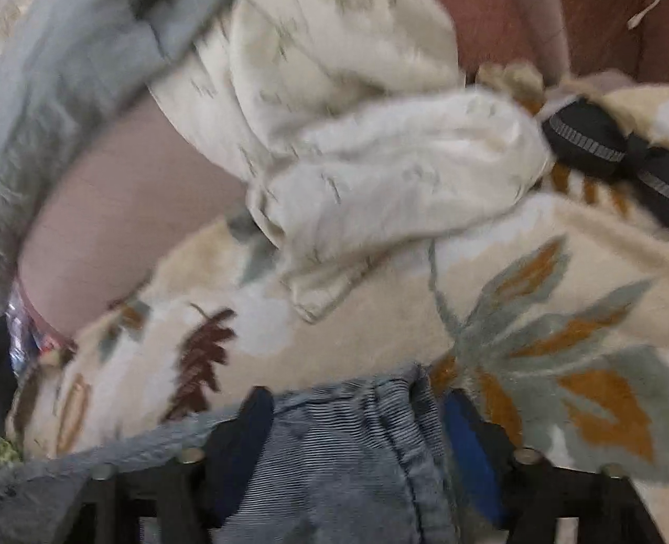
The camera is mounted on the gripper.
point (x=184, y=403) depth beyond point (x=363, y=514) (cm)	9.7
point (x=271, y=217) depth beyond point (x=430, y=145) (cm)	3.9
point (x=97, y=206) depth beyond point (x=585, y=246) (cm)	15.2
